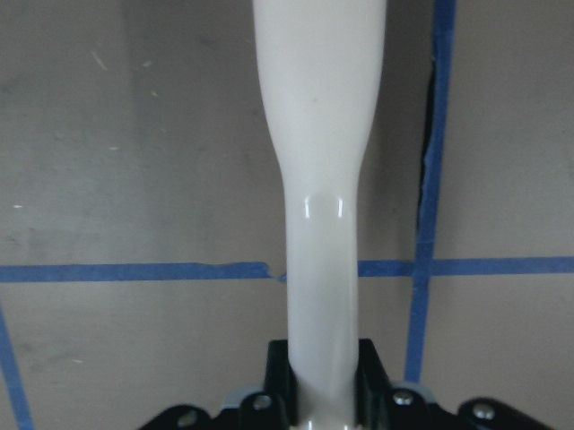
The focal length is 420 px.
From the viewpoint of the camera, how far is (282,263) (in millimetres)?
223

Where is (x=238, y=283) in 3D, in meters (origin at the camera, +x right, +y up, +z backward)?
(-0.027, -0.036, -0.226)

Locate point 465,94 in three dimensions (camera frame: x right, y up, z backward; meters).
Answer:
(0.083, 0.057, -0.194)

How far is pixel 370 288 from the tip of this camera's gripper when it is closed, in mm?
78

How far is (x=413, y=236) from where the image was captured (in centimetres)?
21.9

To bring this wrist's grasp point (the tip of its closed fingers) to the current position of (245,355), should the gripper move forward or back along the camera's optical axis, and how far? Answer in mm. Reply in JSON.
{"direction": "forward", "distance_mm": 81}

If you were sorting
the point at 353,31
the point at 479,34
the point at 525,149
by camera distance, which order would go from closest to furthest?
the point at 353,31 → the point at 479,34 → the point at 525,149

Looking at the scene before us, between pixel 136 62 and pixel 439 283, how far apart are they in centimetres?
18.9

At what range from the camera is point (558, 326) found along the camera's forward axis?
240mm

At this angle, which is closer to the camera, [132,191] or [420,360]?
[132,191]

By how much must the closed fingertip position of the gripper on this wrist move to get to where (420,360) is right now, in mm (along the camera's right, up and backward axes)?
(65, -27, -84)

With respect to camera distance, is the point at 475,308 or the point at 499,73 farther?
the point at 475,308

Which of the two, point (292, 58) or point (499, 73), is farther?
point (499, 73)

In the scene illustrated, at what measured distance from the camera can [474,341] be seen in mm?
241

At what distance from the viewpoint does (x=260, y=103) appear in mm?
196

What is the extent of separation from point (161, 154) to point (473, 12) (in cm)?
15.5

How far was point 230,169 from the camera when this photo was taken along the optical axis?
0.676 feet

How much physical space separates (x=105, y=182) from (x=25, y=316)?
0.09 meters

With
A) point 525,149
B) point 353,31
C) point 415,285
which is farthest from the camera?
point 415,285

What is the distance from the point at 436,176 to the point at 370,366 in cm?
11.0

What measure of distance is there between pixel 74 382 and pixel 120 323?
0.170 ft

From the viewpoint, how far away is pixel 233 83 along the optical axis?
0.19 m

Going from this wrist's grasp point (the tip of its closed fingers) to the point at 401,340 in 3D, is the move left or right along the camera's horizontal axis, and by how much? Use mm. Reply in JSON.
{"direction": "right", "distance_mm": 53}

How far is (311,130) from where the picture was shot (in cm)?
12.7

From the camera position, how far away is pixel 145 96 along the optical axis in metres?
0.19

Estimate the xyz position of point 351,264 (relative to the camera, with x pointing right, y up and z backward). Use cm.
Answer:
(2.0, -1.6, -13.5)

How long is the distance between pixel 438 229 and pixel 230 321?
4.85 inches
